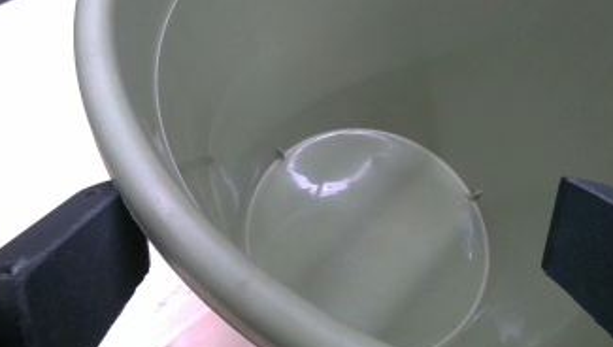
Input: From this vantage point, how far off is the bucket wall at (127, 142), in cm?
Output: I'd say 7.7 cm.
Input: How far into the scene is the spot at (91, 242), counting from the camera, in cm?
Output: It's about 6.7 cm away.
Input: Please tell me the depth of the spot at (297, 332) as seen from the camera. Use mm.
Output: 63 mm or so.
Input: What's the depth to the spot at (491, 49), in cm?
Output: About 18.6 cm.
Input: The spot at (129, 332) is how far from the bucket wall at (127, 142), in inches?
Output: Roughly 8.1 in in a straight line.
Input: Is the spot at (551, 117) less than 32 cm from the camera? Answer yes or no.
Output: yes
